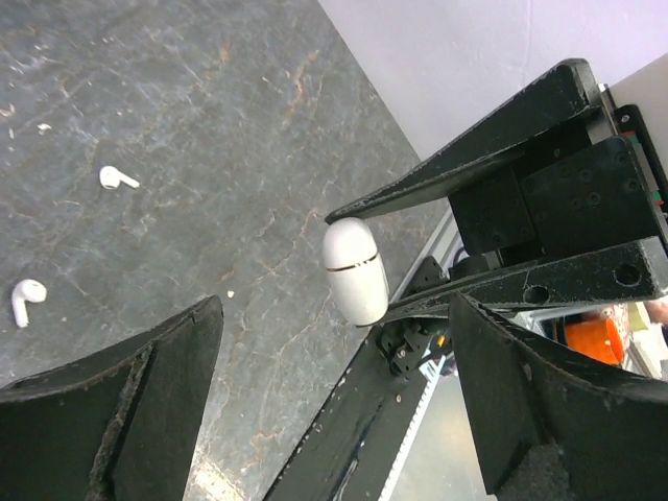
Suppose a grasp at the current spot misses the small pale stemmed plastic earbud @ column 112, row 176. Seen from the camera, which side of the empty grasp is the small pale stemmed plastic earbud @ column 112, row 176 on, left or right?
left

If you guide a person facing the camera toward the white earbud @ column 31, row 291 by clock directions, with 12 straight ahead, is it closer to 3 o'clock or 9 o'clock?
3 o'clock

